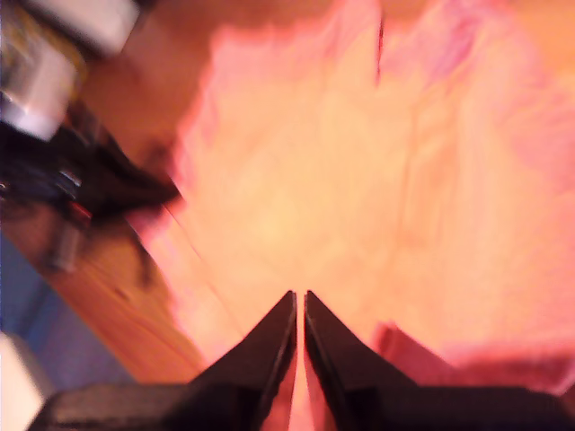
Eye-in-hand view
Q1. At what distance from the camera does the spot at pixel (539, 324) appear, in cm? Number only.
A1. 18.3

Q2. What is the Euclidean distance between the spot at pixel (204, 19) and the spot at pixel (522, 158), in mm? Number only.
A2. 481

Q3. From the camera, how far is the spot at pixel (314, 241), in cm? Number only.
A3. 27.2

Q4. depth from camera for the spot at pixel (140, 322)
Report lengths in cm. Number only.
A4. 36.2

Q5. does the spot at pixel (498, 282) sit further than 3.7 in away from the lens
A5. yes

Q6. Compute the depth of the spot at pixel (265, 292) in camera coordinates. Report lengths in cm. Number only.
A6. 28.1

